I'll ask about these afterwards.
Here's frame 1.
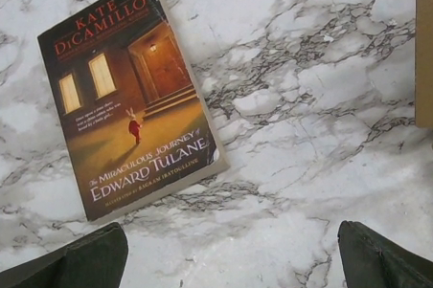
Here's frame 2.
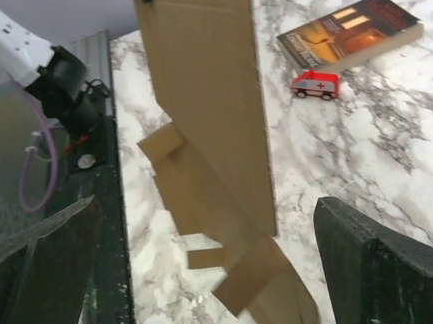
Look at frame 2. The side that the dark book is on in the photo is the right.
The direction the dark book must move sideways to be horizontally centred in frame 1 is right.
